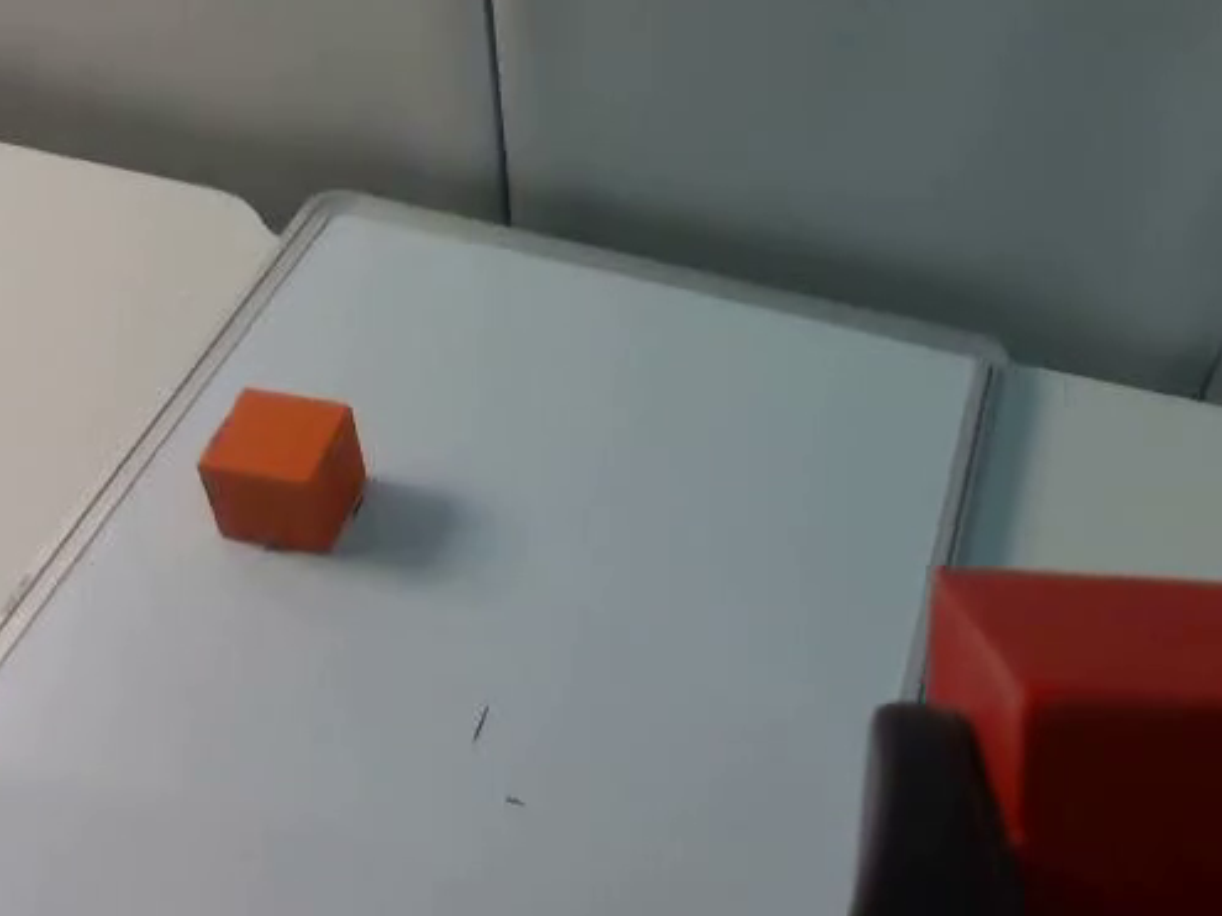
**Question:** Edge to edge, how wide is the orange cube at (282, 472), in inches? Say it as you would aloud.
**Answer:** three inches

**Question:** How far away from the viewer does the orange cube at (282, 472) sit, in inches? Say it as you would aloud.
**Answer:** twenty-five inches

